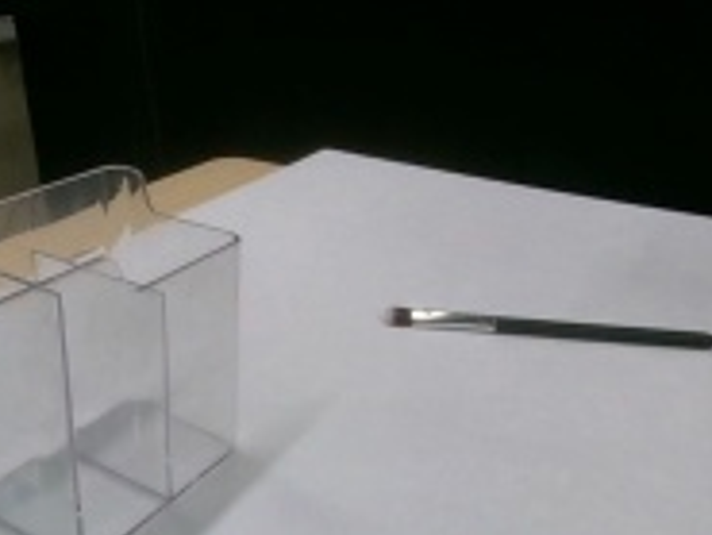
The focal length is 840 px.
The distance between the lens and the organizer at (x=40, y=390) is 8.2 inches.
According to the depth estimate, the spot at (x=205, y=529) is 10.6 inches from the camera.
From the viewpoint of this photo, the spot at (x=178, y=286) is 10.0 inches away.
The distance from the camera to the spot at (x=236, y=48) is 54.1 inches.
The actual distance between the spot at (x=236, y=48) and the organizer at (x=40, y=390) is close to 48.7 inches.
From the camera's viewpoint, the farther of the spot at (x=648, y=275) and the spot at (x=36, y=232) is the spot at (x=648, y=275).
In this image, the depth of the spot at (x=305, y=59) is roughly 51.6 inches.
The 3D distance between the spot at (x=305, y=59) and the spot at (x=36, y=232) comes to 42.7 inches.
